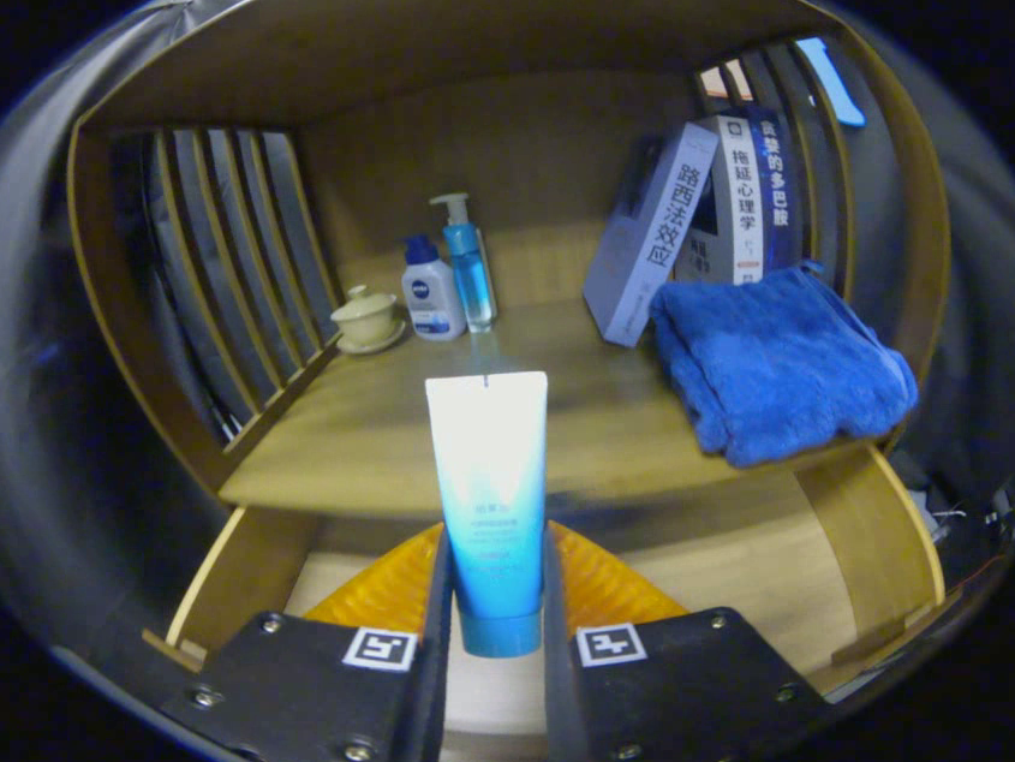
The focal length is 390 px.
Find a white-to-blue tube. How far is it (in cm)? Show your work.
Position in the image: (490, 498)
Edges: (443, 515), (544, 515)
Span in pixels = 544 − 443 = 101 px
True span ≈ 3.3 cm
Depth = focal length × true span ÷ span in pixels = 390 × 3.3 ÷ 101 = 12.7 cm
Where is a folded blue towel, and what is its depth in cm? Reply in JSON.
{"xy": [778, 371], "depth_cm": 18.2}
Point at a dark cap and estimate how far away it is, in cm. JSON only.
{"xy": [418, 250], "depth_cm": 38.7}
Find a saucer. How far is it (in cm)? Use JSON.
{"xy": [374, 347], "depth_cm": 43.3}
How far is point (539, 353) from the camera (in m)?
0.37
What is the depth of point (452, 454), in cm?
11.8
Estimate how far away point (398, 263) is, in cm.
47.3
